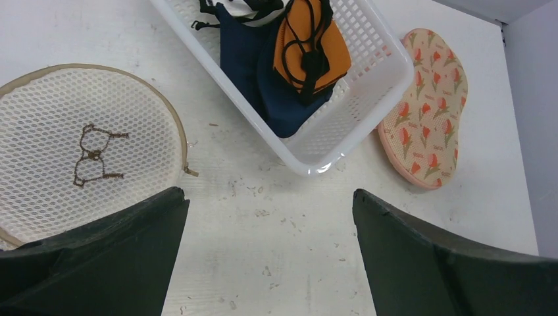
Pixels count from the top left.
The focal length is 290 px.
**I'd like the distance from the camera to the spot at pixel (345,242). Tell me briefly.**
Looks like 441 millimetres.

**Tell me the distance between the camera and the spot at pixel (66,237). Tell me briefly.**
Somewhere near 82 millimetres.

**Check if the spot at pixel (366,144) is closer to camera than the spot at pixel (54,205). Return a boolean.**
false

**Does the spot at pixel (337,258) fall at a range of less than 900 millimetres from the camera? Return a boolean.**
true

